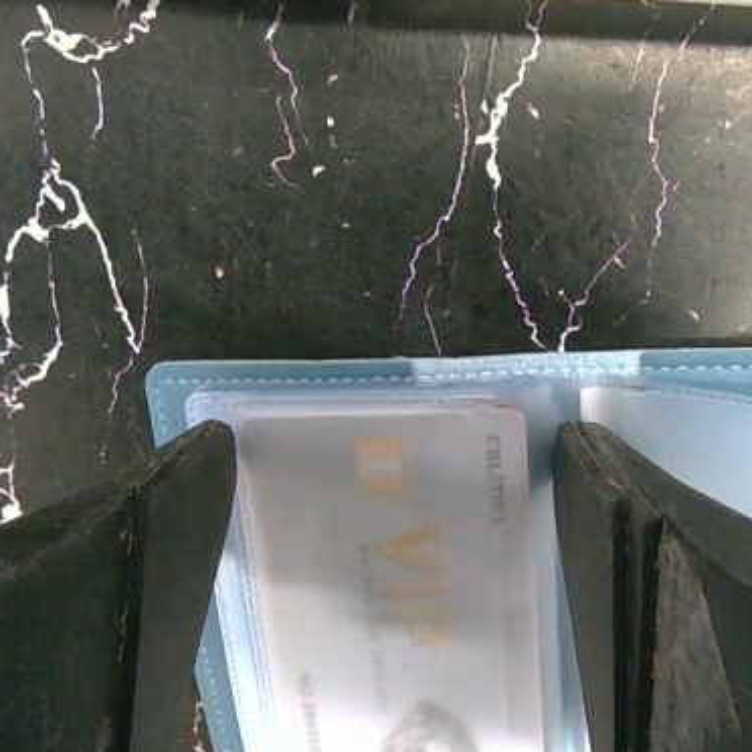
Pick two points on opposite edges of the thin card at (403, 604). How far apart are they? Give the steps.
True span ≈ 5.7 cm
Opposite edges: (258, 614), (534, 596)
Span in pixels = sqrt((534 - 258)^2 + (614 - 596)^2) = 277 px
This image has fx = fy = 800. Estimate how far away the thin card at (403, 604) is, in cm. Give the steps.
Depth = focal length * true span / span in pixels = 800 * 5.7 / 277 = 16.5 cm
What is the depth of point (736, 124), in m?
0.133
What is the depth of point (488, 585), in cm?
15.2
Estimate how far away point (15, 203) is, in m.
0.163
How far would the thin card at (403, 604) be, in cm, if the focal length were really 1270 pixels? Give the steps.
Depth = focal length * true span / span in pixels = 1270 * 5.7 / 277 = 26.1 cm
